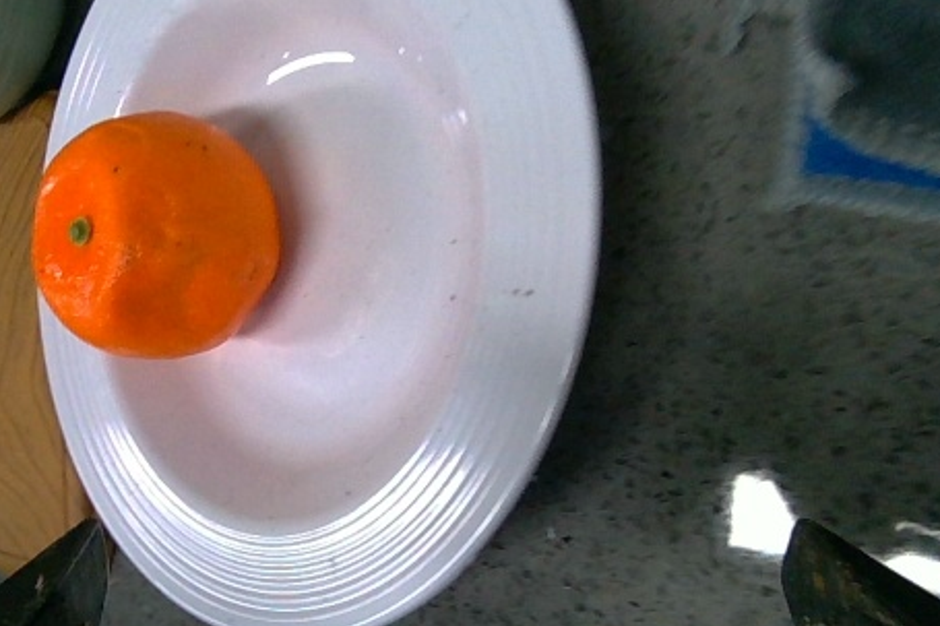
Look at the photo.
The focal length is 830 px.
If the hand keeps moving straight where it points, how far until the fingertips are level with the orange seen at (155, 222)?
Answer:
around 14 centimeters
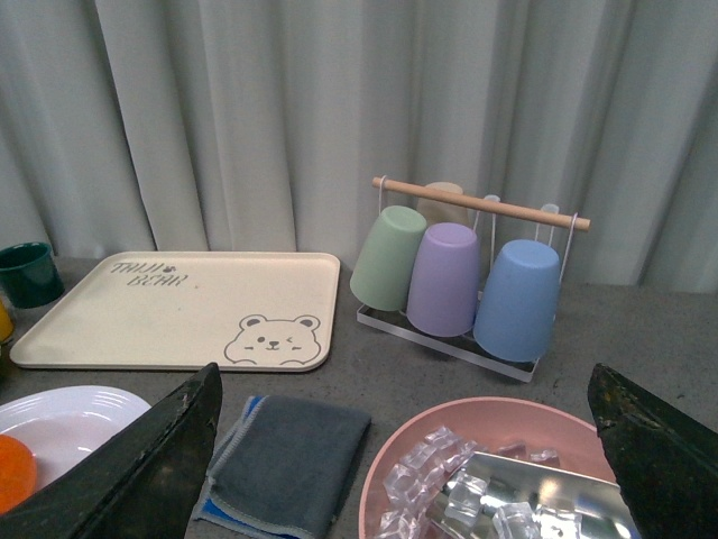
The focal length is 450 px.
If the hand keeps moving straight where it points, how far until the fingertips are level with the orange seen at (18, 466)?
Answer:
around 16 centimeters
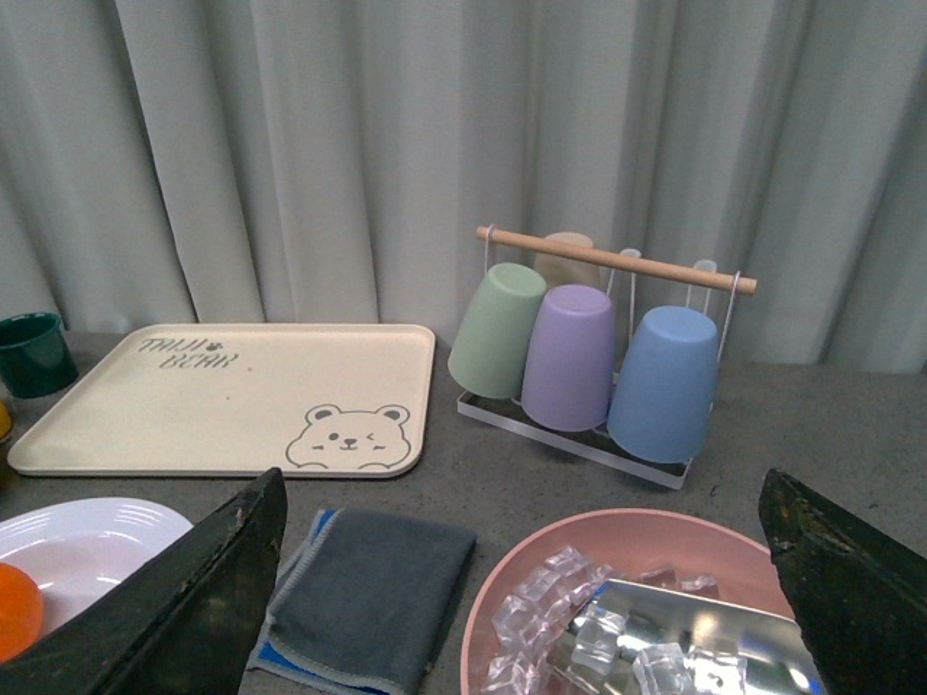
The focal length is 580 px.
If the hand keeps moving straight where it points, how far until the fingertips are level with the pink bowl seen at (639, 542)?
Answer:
around 17 centimeters
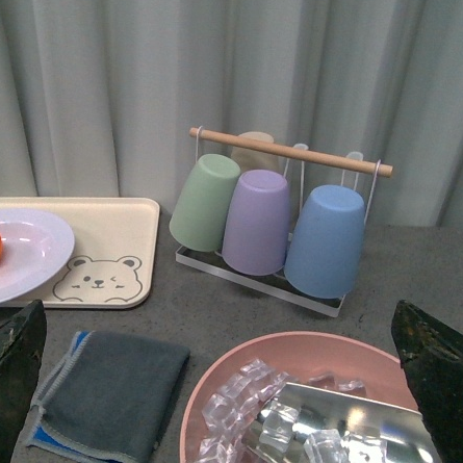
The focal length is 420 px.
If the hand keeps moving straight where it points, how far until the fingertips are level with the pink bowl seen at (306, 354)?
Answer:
around 17 centimeters
